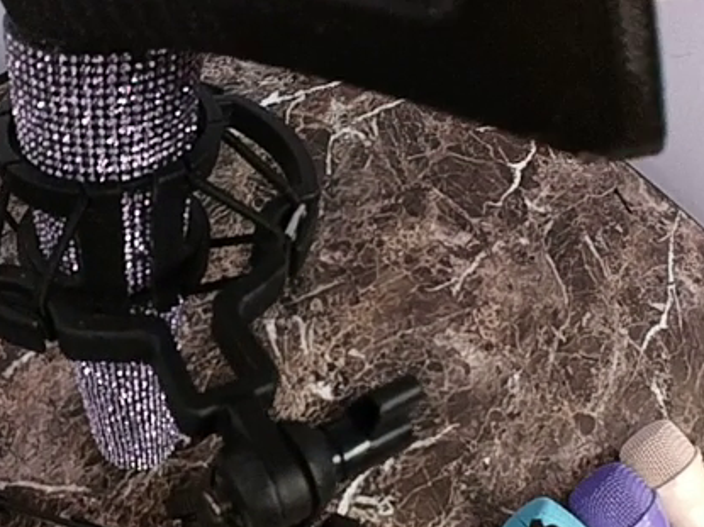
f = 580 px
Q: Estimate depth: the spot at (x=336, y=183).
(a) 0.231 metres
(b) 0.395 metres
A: (b) 0.395 metres
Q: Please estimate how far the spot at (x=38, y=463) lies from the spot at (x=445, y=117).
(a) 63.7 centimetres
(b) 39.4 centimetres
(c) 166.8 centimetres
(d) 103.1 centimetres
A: (b) 39.4 centimetres
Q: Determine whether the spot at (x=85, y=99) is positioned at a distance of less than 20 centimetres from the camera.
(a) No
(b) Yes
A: (b) Yes
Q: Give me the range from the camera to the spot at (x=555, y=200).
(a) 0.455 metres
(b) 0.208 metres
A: (a) 0.455 metres
